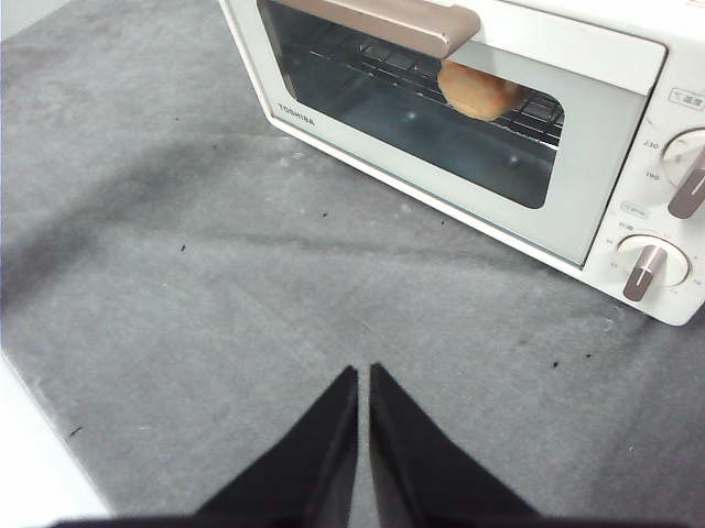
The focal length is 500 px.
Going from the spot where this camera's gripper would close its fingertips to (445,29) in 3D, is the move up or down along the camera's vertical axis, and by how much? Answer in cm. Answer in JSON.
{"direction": "up", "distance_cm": 13.3}

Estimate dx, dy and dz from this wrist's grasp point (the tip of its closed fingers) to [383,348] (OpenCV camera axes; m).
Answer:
(0.015, 0.031, 0.228)

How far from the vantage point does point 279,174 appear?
1.514 feet

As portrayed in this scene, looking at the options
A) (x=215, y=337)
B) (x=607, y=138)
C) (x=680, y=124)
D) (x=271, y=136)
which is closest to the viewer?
(x=680, y=124)

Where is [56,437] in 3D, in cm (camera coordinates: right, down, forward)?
(-21.5, 12.4, 35.2)

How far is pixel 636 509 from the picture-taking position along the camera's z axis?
0.277m

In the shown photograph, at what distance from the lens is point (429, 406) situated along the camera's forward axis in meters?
0.325

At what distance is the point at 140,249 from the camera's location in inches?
17.20

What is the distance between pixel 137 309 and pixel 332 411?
0.353m

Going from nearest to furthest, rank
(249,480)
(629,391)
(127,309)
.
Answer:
(249,480) < (629,391) < (127,309)

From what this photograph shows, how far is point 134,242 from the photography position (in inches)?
17.40

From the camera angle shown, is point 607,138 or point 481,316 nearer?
point 607,138

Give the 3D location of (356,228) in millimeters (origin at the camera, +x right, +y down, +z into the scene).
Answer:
(-4, -29, 413)

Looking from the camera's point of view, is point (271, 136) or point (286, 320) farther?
point (271, 136)

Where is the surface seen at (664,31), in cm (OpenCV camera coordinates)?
(11.1, -8.5, 18.2)

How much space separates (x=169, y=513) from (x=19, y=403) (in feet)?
0.508

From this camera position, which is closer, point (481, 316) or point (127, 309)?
point (481, 316)

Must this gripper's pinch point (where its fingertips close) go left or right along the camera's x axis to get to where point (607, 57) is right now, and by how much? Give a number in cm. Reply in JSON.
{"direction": "right", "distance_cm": 9.9}

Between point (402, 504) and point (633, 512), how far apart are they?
0.263m

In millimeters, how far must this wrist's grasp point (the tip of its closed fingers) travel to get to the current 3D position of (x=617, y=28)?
169

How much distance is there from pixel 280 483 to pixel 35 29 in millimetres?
835

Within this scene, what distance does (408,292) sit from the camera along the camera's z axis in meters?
0.373

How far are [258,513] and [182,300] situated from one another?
1.175ft

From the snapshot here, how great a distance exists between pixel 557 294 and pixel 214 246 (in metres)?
0.278

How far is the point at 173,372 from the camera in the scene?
36.7cm

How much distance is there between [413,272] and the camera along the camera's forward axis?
1.253ft

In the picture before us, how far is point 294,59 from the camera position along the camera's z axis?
1.335 ft
